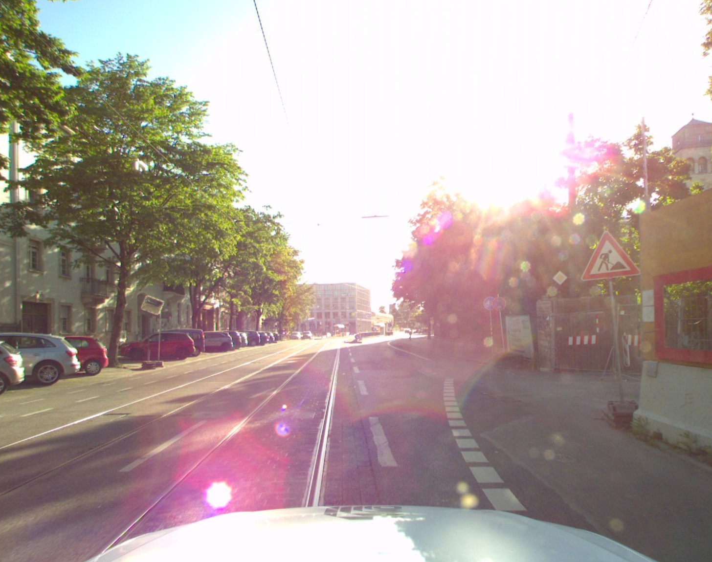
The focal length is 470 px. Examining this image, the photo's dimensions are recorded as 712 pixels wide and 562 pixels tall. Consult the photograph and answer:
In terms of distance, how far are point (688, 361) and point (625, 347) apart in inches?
447

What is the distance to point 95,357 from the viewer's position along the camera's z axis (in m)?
18.4

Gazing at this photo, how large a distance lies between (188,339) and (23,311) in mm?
8223

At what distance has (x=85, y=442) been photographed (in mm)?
6553

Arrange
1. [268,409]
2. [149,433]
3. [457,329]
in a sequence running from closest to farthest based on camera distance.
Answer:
[149,433] → [268,409] → [457,329]

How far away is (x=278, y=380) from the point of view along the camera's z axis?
1417 centimetres

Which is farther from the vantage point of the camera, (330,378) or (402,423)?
(330,378)

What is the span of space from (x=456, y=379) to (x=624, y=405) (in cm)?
722

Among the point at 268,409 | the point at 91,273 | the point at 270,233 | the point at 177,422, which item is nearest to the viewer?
the point at 177,422

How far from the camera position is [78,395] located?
12338 mm

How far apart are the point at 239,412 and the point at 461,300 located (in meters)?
25.9

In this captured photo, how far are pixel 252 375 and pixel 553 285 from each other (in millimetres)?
12397

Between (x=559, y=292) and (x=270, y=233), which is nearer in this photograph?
(x=559, y=292)

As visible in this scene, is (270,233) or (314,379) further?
(270,233)

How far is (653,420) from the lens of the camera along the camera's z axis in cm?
609

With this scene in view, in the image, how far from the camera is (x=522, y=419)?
7499 millimetres

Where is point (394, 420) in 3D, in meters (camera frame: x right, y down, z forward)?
(0.64, 2.30, 7.71)

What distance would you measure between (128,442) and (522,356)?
16.5 meters

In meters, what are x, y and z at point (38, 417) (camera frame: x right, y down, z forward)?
(-5.93, 2.53, 8.68)

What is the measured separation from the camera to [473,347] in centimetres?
3134

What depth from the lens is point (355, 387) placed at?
12260 millimetres

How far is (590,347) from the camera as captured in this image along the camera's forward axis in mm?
16161

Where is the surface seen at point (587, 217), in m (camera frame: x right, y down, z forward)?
(9.53, -2.53, 19.88)
